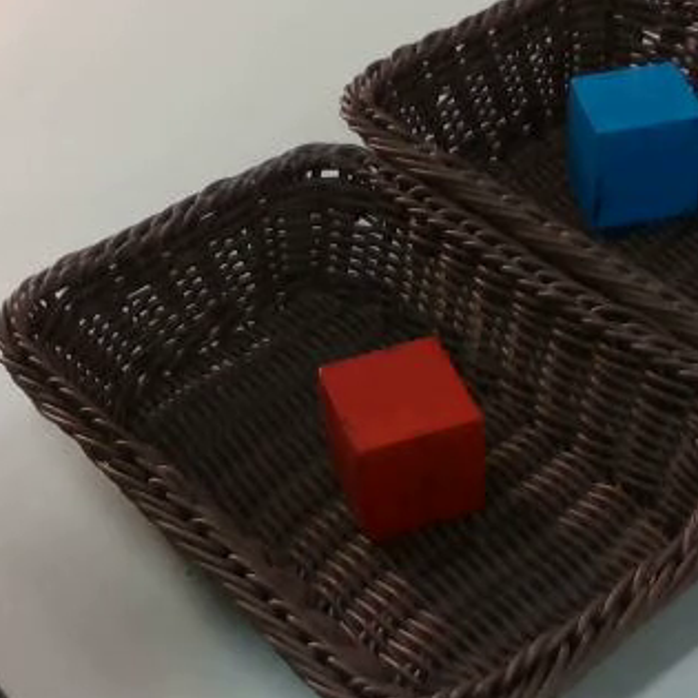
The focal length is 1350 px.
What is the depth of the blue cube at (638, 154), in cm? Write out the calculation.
Physical size: about 7.1 cm
Edges: (626, 66), (649, 226)
Apparent size = sqrt((649 - 626)^2 + (226 - 66)^2) = 162 px
Distance = focal length * physical size / apparent size = 1350 * 7.1 / 162 = 59.2 cm
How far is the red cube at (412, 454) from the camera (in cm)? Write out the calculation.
Physical size: about 6.8 cm
Edges: (383, 352), (432, 524)
Apparent size = sqrt((432 - 383)^2 + (524 - 352)^2) = 179 px
Distance = focal length * physical size / apparent size = 1350 * 6.8 / 179 = 51.3 cm
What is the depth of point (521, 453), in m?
0.537
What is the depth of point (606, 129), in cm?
58.3
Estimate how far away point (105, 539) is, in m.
0.537
